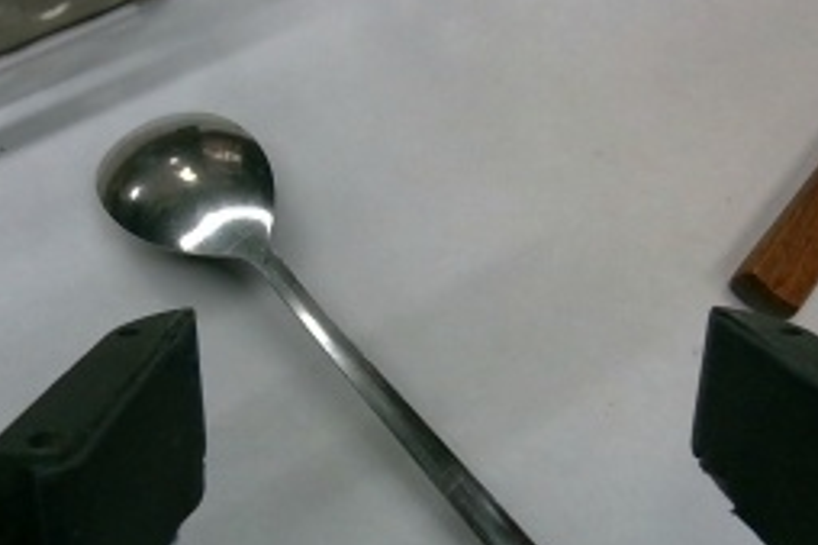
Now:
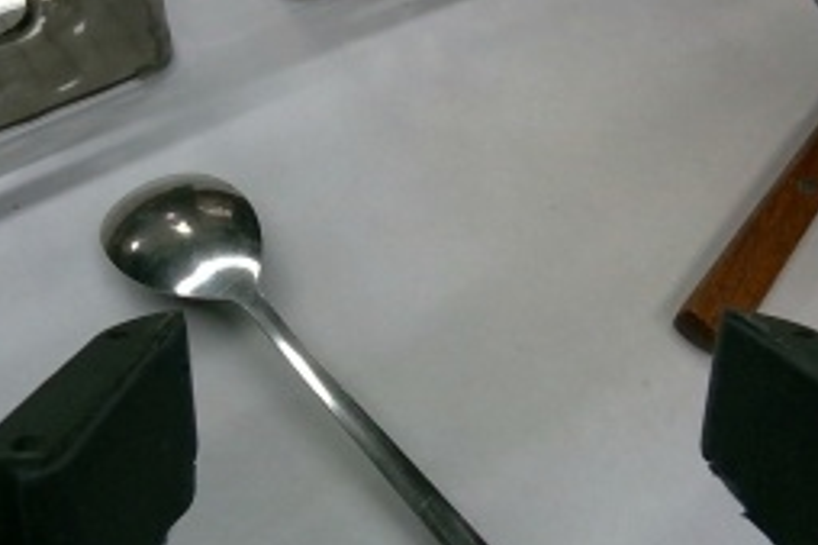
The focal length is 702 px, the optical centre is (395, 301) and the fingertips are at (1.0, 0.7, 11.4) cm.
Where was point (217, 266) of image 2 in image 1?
[224, 218]
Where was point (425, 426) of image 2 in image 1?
[454, 398]
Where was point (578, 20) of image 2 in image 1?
out of view
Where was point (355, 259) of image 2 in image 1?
[378, 211]
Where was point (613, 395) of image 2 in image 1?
[660, 364]
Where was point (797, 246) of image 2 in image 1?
out of view
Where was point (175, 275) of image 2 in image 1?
[178, 229]
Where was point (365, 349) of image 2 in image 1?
[388, 312]
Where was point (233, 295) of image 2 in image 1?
[243, 252]
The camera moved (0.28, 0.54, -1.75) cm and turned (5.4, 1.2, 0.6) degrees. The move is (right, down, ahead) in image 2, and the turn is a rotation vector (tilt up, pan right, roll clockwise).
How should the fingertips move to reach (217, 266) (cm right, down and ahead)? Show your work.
In image 1: (224, 218)
Lens distortion: small
Without the rotation = (224, 218) rotated by (-5.4, -1.2, -0.6) degrees = (209, 286)
Shift in y = 286 − 266 = 20 px
Pixels from centre = 286 − 301 = -15 px
Depth = (focal length × move down − pixels from centre × move ahead) / shift = (702 × 0.54 − (-15) × (-1.75)) / 20 = (379.08 − 26.25) / 20 = 352.83 / 20 = 17.6 cm
Right of the camera = (x − centre x) × depth / focal length = (217 − 395) × 17.6 / 702 = -4.5 cm
Down from the camera = (y − centre y) × depth / focal length = (266 − 301) × 17.6 / 702 = -0.9 cm
Offset = (right, down, depth) − fingertips = (-4.5, -0.9, 17.6) − (1.0, 0.7, 11.4) = (-5.5, -1.6, 6.2) cm
Would closing now pinch that exact spot? no
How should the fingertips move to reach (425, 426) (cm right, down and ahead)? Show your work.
In image 1: (454, 398)
Lens distortion: small
Without the rotation = (454, 398) rotated by (-5.4, -1.2, -0.6) degrees = (441, 466)
Shift in y = 466 − 426 = 40 px
Pixels from centre = 466 − 301 = 165 px
Depth = (focal length × move down − pixels from centre × move ahead) / shift = (702 × 0.54 − 165 × (-1.75)) / 40 = (379.08 − (-288.75)) / 40 = 667.83 / 40 = 16.7 cm
Right of the camera = (x − centre x) × depth / focal length = (425 − 395) × 16.7 / 702 = 0.7 cm
Down from the camera = (y − centre y) × depth / focal length = (426 − 301) × 16.7 / 702 = 3.0 cm
Offset = (right, down, depth) − fingertips = (0.7, 3.0, 16.7) − (1.0, 0.7, 11.4) = (-0.3, 2.3, 5.3) cm
Would closing now pinch that exact spot? no
